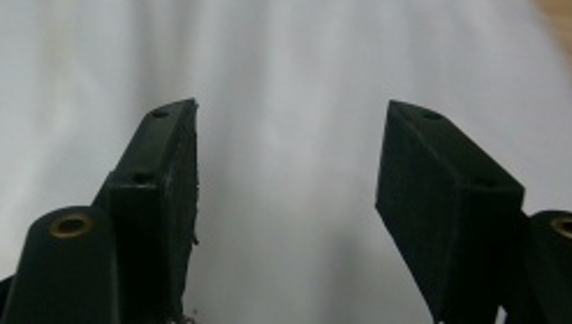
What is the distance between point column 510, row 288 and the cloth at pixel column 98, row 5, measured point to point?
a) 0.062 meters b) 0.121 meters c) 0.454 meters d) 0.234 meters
d)
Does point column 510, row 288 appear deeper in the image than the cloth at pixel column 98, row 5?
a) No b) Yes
a)
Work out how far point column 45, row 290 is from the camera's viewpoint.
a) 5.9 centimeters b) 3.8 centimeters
a)
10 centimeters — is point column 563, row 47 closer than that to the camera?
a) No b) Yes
a)
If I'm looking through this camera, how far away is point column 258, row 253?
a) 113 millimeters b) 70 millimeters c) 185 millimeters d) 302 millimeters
c)
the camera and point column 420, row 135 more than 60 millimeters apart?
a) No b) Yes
b)
